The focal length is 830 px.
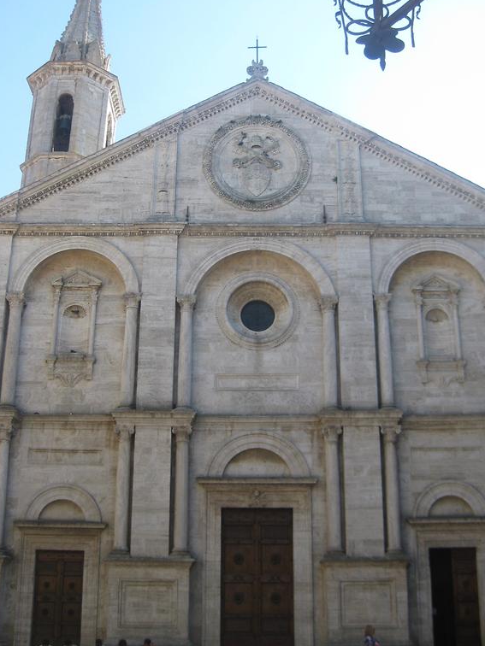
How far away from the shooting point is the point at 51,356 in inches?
880

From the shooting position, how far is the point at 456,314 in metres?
22.7

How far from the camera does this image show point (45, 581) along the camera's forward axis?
2088 centimetres

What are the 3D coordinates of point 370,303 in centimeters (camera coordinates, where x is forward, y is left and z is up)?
(2245, -346, 52)

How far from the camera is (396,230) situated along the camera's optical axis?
2313 cm

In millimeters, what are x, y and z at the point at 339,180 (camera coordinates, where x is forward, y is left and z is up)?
(23796, -2772, 4085)

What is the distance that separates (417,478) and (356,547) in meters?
2.44

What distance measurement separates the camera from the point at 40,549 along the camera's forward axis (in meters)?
21.0

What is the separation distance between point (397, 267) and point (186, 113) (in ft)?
25.1

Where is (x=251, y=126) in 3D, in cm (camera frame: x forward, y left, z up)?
(2450, -25, 582)

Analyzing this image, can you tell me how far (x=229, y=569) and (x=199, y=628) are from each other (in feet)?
5.11

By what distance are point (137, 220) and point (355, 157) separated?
653 cm

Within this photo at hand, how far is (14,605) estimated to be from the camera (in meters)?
20.5

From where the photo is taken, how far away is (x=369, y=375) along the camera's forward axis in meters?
21.8

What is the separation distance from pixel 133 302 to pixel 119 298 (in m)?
0.70

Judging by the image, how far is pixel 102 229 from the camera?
2324 cm

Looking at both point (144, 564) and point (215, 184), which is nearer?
point (144, 564)

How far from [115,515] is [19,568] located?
8.81 feet

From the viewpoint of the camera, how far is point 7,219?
77.2 feet

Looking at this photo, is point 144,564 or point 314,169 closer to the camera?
point 144,564
